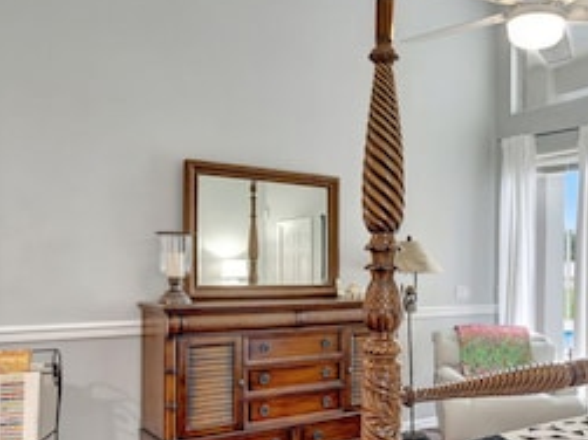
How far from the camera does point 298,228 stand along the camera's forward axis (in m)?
4.11

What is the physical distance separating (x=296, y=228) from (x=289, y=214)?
0.10m

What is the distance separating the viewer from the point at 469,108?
5.01 m

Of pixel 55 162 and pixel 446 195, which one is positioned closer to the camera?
pixel 55 162

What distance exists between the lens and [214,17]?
4.03 m

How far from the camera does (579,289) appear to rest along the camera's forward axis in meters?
4.30

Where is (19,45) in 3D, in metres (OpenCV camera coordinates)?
(-1.26, -0.81, 3.57)

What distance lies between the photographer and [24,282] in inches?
138

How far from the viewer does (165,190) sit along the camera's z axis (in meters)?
3.85

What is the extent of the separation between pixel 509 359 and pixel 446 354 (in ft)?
1.43

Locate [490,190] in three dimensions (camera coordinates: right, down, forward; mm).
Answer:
(1581, -231, 5061)

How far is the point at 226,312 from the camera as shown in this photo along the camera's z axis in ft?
11.5

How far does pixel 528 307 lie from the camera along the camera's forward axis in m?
4.67

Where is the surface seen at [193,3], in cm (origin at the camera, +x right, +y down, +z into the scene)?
(-51, -119, 398)

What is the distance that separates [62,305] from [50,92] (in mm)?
1055

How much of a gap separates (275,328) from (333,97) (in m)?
1.62

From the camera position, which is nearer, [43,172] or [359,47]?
[43,172]

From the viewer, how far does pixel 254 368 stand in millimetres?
3571

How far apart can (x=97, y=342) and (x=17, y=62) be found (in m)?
1.42

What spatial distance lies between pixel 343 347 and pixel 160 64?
186 centimetres

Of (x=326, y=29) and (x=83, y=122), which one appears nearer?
(x=83, y=122)
